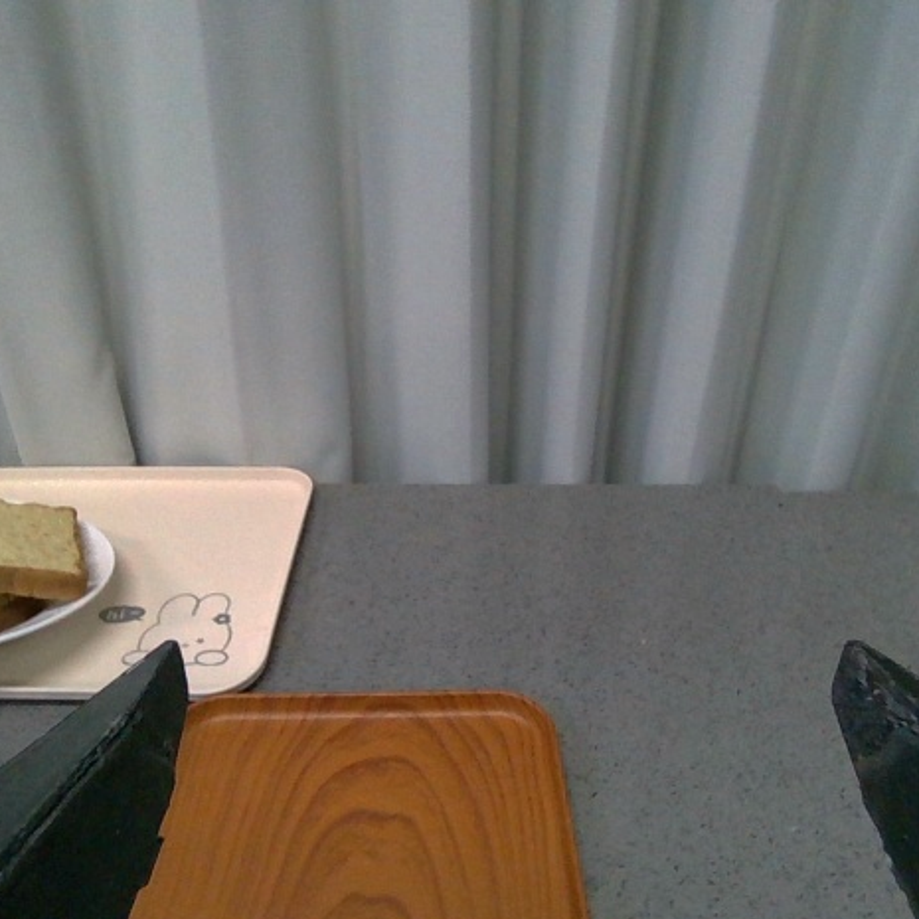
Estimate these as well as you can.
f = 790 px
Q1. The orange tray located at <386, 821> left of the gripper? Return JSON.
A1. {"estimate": true}

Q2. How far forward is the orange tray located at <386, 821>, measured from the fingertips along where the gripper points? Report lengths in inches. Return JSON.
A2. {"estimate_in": 7.3}

